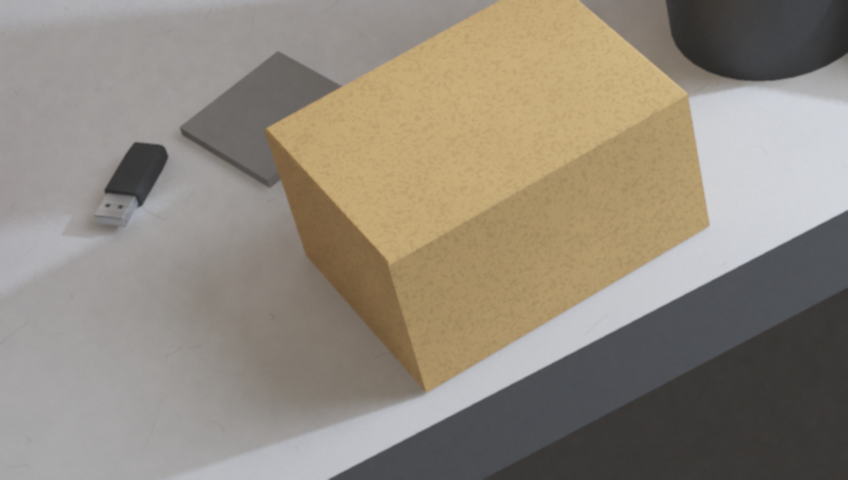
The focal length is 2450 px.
The depth of point (620, 9) is 93.0 cm.
Depth-wise, of the tile near (255, 111) and the box near (491, 180), the nearer is the box.
From where the picture was taken, the USB stick near (131, 183) is about 90.3 cm away.
A straight line from the tile near (255, 111) to the box near (491, 180) would be 16.6 cm long.
The camera is separated from point (425, 310) by 78.9 cm.
